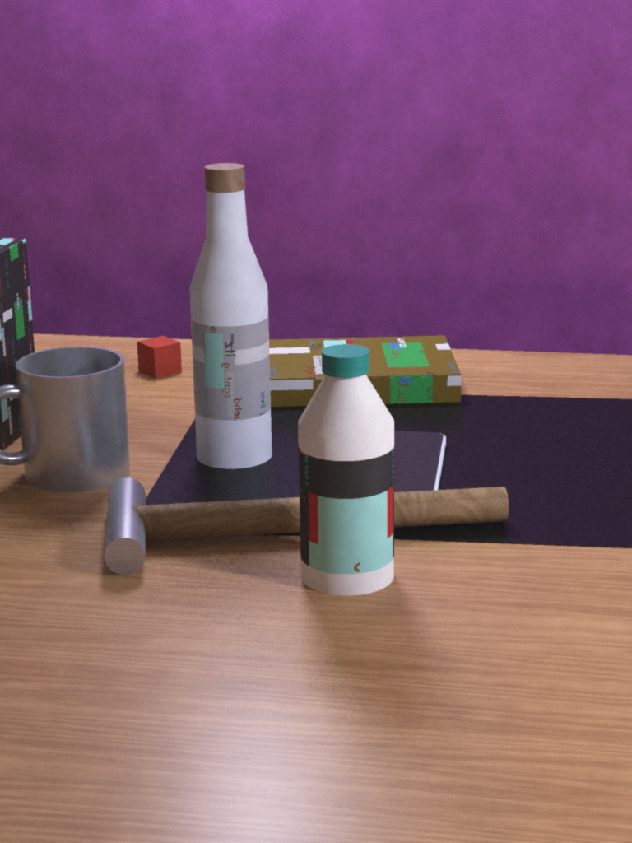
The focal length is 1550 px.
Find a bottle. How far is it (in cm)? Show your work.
Position in the image: (230, 333)
Endpoints: (223, 163), (235, 467)
Span in pixels = √((235 - 223)² + (467 - 163)²) = 304 px
Actual span ≈ 23.4 cm
Distance from the camera = focal length · actual span / span in pixels = 1550 · 23.4 / 304 = 119.3 cm
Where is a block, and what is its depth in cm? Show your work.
Position in the image: (159, 356)
Endpoints: (138, 358), (180, 356)
Span in pixels = √((180 - 138)² + (358 - 356)²) = 42 px
Actual span ≈ 3.9 cm
Distance from the camera = focal length · actual span / span in pixels = 1550 · 3.9 / 42 = 143.9 cm
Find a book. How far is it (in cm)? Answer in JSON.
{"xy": [389, 374], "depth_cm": 135.0}
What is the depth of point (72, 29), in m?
1.66
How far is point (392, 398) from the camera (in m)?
1.35
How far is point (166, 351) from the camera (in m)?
1.44
